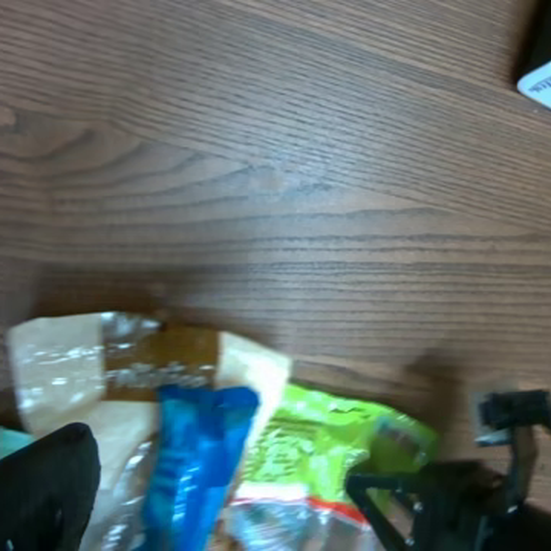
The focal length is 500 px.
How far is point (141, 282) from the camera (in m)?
0.310
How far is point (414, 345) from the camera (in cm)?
37.8
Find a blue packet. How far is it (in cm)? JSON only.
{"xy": [208, 415], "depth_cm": 27.5}
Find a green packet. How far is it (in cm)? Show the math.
Location: (331, 435)
Edge pixels: (326, 509), (350, 400)
Size in pixels = √((350 - 326)² + (509 - 400)²) = 112 px
Real size ≈ 8.8 cm
Distance = focal length × real size / size in pixels = 500 × 8.8 / 112 = 39.3 cm
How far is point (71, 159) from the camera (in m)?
0.286
